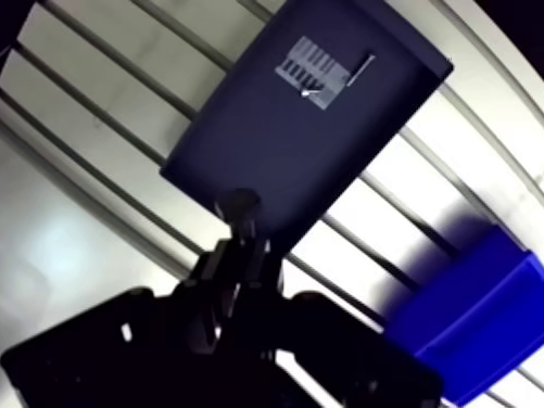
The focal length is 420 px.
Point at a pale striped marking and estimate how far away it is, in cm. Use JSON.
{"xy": [311, 67], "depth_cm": 30.6}
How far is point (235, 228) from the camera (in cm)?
16.4
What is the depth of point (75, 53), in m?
0.296
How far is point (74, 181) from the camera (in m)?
0.343
